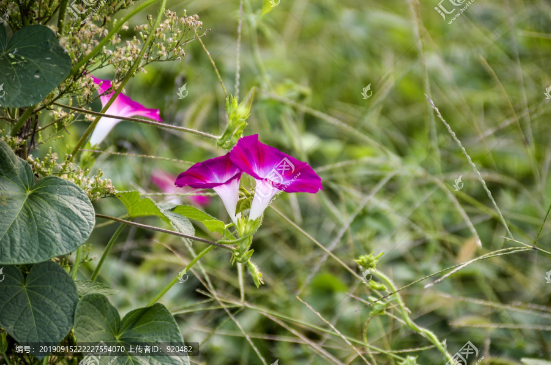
Prompt: Tell me the distance between the flower trumpet shape near (272, 172) and the flower stem near (142, 120). Tell me briefly.
Response: approx 0.086 meters

Prompt: If I'm looking through this camera, how far away is the flower stem near (142, 120)? Tell me briefly.
Response: Looks like 0.387 meters.

Prompt: How much distance separates the camera from the small white flower cluster near (73, 175)? Answer in a sentence.
Response: It's 0.418 meters away.

Prompt: Give me the depth of point (74, 20). Answer in a sentence.
Response: The camera is 0.403 meters from point (74, 20).

Prompt: the depth at point (223, 171)? Answer in a sentence.
Response: I'd say 0.406 meters.

Prompt: How far is the plant stalk near (177, 277) from the small white flower cluster near (73, 175)? Answer in a sentence.
Response: It's about 0.100 meters.

Prompt: What's the camera's distance to the flower trumpet shape near (272, 172)? Tell me briefly.
Response: Around 0.402 meters.

Prompt: Checking: how far is the heart-shaped leaf near (163, 212) from my camera right now? Tell me briefly.
Response: About 0.422 meters.

